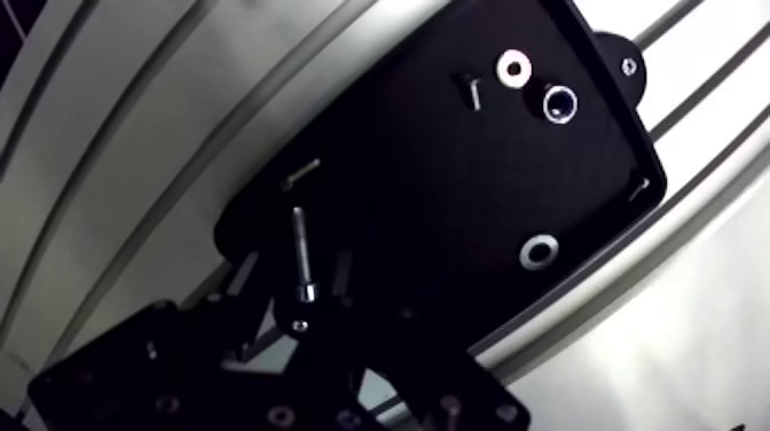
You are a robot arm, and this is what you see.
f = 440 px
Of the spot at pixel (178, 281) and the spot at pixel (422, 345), the spot at pixel (422, 345) is higher.
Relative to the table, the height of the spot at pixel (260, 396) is 13cm.
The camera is 20cm above the table.
